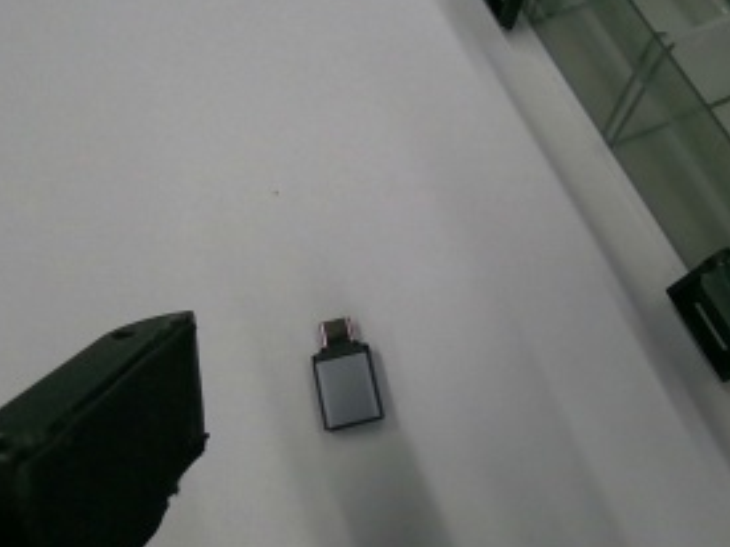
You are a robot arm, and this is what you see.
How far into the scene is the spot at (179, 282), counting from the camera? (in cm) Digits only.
15.8

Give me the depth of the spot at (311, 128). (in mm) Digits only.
172

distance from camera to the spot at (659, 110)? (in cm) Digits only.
13.0

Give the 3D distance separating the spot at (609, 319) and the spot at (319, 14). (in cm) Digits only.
13.0

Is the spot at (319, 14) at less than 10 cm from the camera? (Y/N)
N

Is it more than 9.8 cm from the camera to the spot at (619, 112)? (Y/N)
Y

